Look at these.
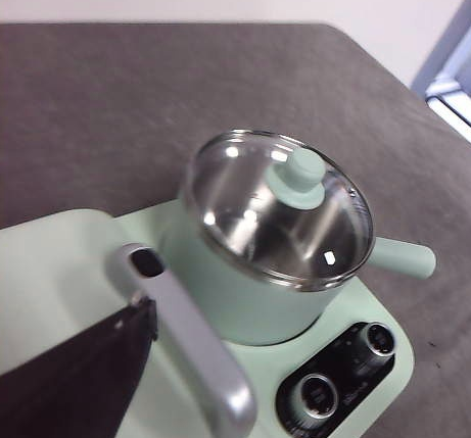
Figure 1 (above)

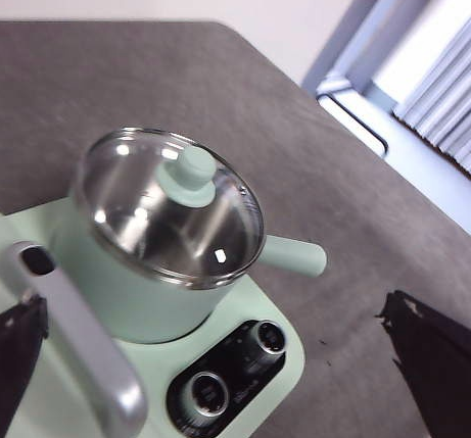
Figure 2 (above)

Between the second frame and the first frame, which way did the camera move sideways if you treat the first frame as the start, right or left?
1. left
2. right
2.
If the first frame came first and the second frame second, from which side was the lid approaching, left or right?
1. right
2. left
1.
